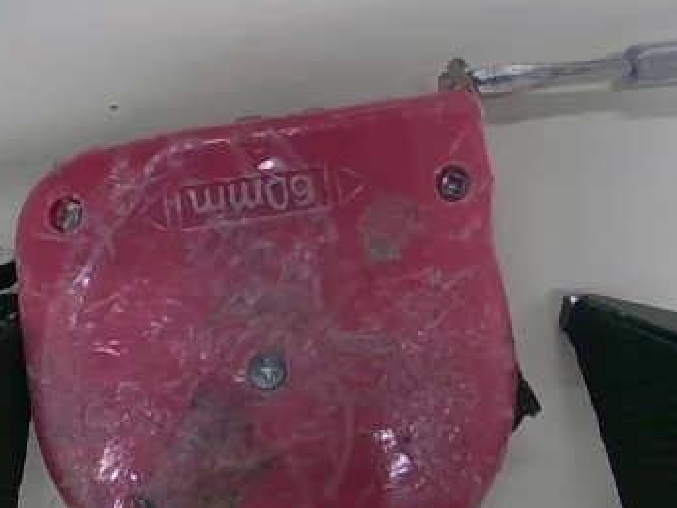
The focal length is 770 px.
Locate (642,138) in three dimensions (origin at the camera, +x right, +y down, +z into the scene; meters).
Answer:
(0.041, -0.016, 0.111)

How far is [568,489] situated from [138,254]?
62 mm

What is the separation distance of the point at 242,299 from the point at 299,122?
0.066 ft

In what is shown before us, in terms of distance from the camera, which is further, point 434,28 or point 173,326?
point 434,28

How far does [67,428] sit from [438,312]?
42 mm

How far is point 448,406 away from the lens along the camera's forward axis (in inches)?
3.35

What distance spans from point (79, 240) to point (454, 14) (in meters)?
0.061

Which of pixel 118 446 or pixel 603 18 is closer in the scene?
pixel 118 446

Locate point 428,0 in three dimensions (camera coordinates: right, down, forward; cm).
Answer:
(1.2, -3.5, 11.0)

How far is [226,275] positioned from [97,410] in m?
0.020

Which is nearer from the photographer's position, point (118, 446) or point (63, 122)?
point (118, 446)

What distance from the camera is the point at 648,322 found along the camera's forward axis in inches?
3.57

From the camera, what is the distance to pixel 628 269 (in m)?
0.109

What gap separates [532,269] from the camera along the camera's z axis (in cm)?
10.8

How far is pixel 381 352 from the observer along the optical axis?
8.4 cm

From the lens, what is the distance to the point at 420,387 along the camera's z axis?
0.278ft

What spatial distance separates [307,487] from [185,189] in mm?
34

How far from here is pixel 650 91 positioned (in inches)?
4.39

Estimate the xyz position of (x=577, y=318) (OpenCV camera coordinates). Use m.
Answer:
(0.031, 0.008, 0.105)

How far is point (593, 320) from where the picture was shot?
10.0 centimetres

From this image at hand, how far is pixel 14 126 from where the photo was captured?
0.331 feet
